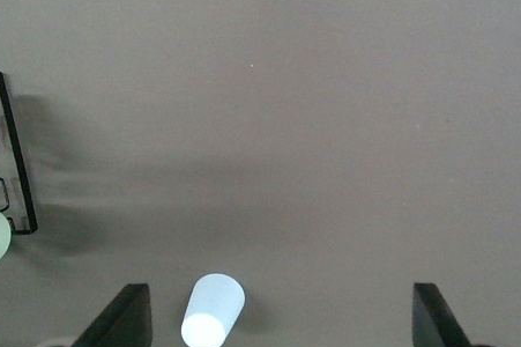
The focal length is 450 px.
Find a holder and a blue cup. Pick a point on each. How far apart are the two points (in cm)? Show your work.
Holder: at (17, 167), depth ≈ 60.9 cm
Blue cup: at (211, 312), depth ≈ 56.4 cm
Difference across the image ≈ 33.0 cm
Depth difference = 60.9 - 56.4 = 4.5 cm
Distance = √(difference across the image² + depth difference²) = √(33.0² + 4.5²) = 33.3 cm
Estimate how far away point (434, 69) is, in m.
0.550
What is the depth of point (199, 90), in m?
0.572
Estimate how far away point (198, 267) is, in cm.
63.7
